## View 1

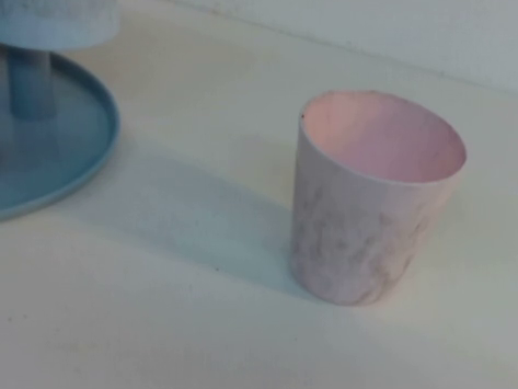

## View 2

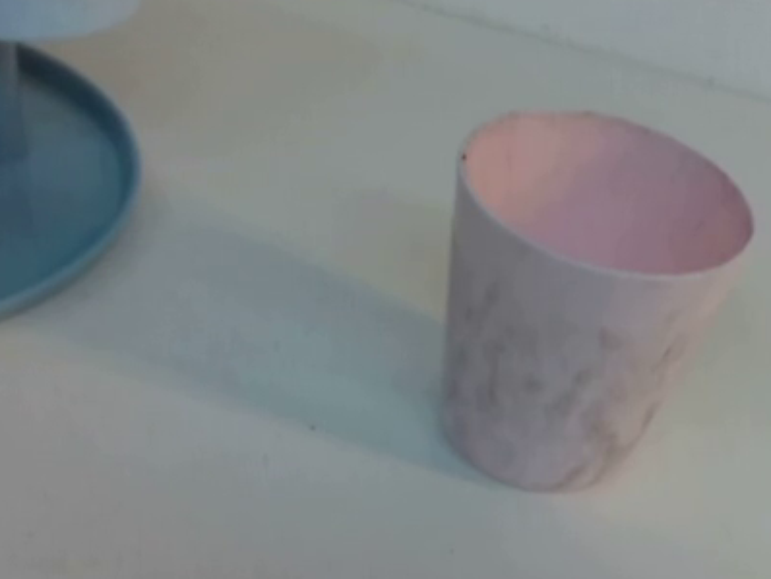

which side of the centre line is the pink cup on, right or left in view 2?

Right.

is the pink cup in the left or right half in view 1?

Right.

